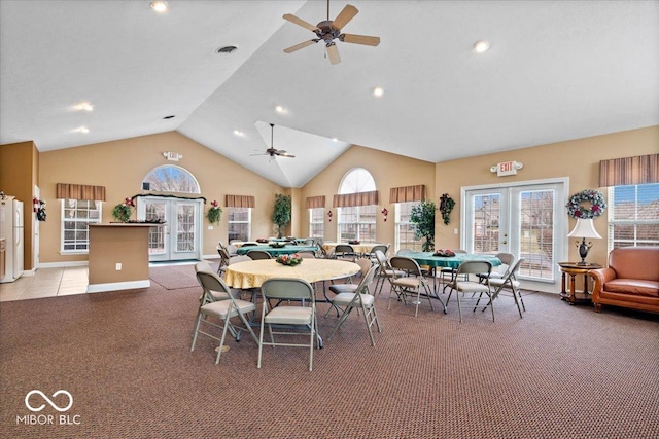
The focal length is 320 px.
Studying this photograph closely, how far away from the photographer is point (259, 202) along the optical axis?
11.7 meters

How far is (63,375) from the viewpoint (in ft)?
8.16

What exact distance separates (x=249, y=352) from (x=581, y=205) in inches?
212

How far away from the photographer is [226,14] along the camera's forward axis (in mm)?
3570

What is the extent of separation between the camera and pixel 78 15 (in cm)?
297

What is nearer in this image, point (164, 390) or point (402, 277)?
point (164, 390)

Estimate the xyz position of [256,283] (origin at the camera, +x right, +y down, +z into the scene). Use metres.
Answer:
(-0.66, 0.58, 2.95)

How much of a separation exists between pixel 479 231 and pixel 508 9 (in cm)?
434

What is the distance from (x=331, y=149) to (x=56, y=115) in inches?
247

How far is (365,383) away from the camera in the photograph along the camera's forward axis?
2.39 meters

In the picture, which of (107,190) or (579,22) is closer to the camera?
(579,22)

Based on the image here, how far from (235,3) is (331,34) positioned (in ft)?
3.93

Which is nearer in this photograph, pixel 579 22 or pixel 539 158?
pixel 579 22

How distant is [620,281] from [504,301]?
1.45m

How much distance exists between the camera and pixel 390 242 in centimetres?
869

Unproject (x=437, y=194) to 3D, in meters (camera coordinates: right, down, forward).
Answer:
(2.43, -0.56, 7.30)

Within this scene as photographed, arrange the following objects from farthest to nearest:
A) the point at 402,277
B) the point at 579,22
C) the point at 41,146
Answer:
the point at 41,146, the point at 402,277, the point at 579,22

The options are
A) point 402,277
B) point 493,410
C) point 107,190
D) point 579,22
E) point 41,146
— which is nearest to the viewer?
point 493,410

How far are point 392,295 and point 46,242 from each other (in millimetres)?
8833

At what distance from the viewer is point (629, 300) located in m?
4.12

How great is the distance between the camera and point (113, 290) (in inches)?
217

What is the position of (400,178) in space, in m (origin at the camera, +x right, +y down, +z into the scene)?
(1.84, -1.07, 8.41)

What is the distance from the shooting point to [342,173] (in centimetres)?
1014
